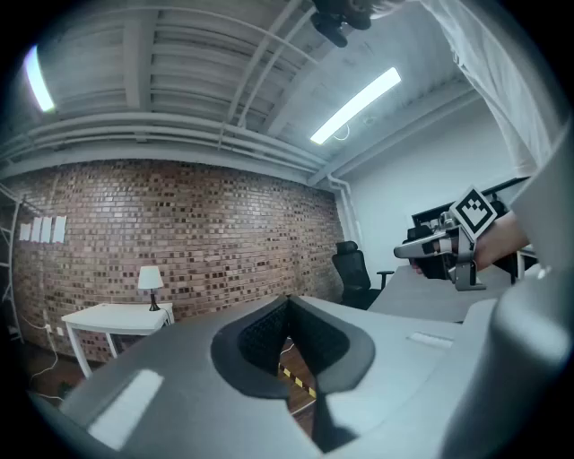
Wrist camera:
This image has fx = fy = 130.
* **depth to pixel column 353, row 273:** 1.62 m
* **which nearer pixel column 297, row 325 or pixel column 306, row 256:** pixel column 297, row 325
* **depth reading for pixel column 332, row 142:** 2.23 m
